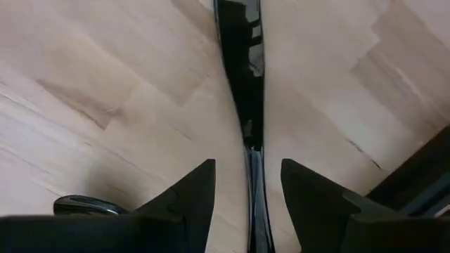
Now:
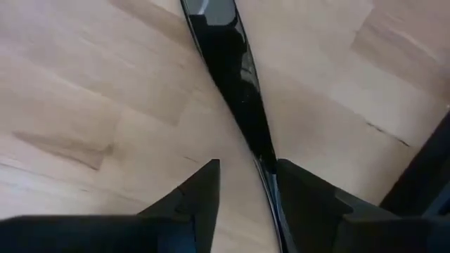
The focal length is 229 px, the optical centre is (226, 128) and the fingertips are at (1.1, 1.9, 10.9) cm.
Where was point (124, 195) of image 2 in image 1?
[123, 156]
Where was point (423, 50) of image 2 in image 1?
[410, 87]
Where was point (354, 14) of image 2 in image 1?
[359, 43]
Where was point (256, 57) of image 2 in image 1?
[267, 58]
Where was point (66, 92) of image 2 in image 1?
[90, 52]
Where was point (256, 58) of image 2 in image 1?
[267, 59]
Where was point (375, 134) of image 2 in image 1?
[354, 153]
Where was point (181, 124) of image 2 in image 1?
[187, 105]
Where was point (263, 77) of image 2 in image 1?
[269, 78]
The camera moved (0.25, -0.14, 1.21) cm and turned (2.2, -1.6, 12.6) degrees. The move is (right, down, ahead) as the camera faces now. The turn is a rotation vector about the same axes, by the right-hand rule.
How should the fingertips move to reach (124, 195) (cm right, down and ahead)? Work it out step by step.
In image 1: (123, 156)
Lens distortion: small
With the camera's turn undone = (123, 156) rotated by (-2.2, 1.6, -12.6) degrees = (139, 186)
Disparity in x = 139 - 124 = 15 px
Pixels from centre = 139 - 226 = -87 px
Depth = (focal length × move right - pixels from centre × move ahead) / disparity = (229 × 0.25 - (-87) × 1.21) / 15 = (57.25 - (-105.27)) / 15 = 162.52 / 15 = 10.8 cm
Right of the camera = (x - centre x) × depth / focal length = (124 - 226) × 10.8 / 229 = -4.8 cm
Down from the camera = (y - centre y) × depth / focal length = (195 - 128) × 10.8 / 229 = 3.2 cm
Offset = (right, down, depth) - fingertips = (-4.8, 3.2, 10.8) - (1.1, 1.9, 10.9) = (-5.9, 1.3, -0.1) cm
Between the fingers? no
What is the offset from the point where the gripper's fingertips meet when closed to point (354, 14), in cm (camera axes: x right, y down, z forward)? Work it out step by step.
In image 1: (359, 43)
Lens distortion: small
With the camera's turn undone = (359, 43) rotated by (-2.2, 1.6, -12.6) degrees = (345, 24)
Disparity in y = 24 - 14 = 10 px
Pixels from centre = 24 - 128 = -104 px
Depth = (focal length × move down - pixels from centre × move ahead) / disparity = (229 × (-0.14) - (-104) × 1.21) / 10 = (-32.06 - (-125.84)) / 10 = 93.78 / 10 = 9.4 cm
Right of the camera = (x - centre x) × depth / focal length = (354 - 226) × 9.4 / 229 = 5.3 cm
Down from the camera = (y - centre y) × depth / focal length = (14 - 128) × 9.4 / 229 = -4.7 cm
Offset = (right, down, depth) - fingertips = (5.3, -4.7, 9.4) - (1.1, 1.9, 10.9) = (4.2, -6.6, -1.5) cm
Between the fingers? no
